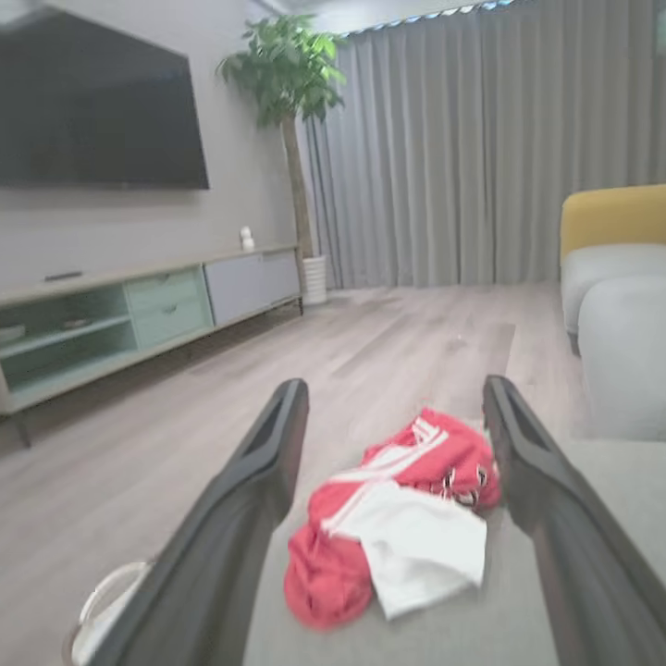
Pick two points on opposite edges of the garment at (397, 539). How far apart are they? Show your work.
True size ≈ 13.6 cm
Edges: (348, 469), (440, 600)
Size in pixels = sqrt((440 - 348)^2 + (600 - 469)^2) = 160 px
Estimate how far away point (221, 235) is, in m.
3.02
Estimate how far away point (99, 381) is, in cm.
214.6
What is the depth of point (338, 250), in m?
4.29
